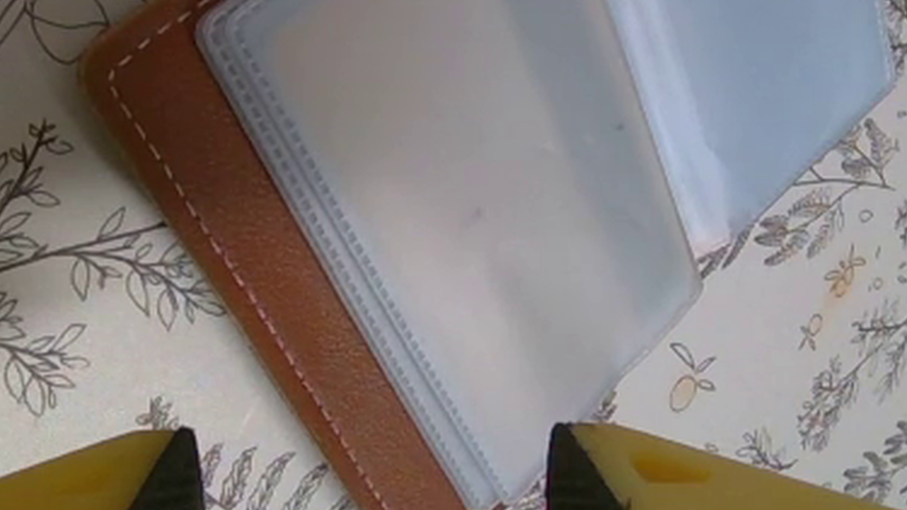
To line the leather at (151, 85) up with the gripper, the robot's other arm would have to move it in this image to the right.
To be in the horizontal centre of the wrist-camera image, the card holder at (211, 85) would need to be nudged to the right.
